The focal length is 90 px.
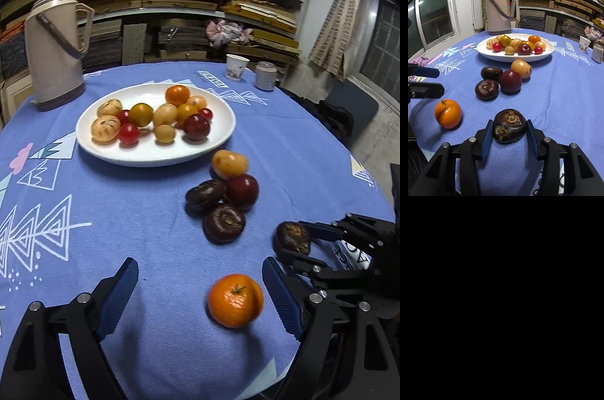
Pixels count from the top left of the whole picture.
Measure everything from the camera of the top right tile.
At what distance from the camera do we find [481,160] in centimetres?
6.5

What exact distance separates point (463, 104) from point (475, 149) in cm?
10.9

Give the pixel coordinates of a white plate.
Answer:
[483,50]

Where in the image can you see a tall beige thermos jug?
(499,16)

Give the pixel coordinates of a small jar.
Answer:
[597, 53]

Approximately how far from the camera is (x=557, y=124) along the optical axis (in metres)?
0.12

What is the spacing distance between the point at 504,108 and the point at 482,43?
0.922 feet

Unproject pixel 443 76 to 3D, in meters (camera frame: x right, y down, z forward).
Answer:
(-0.192, -0.065, 0.231)

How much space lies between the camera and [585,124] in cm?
11.1

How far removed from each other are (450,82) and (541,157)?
240 mm

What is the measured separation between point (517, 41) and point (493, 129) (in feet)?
0.81

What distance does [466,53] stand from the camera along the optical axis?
323 mm

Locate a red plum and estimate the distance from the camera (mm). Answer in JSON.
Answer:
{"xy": [510, 80], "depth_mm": 147}

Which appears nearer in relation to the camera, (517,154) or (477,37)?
(517,154)

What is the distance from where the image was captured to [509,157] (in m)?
0.10

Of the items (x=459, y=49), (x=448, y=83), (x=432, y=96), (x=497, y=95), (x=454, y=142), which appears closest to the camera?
(x=432, y=96)

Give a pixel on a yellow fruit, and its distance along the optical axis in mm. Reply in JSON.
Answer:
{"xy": [521, 68], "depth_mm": 163}

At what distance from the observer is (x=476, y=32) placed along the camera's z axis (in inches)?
51.33

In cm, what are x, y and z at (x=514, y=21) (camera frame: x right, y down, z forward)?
(11.8, -118.1, 107.8)

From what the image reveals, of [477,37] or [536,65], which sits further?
[477,37]

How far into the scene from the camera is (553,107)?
0.14 metres

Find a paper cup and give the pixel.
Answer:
(584,44)

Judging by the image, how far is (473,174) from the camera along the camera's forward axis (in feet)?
0.14
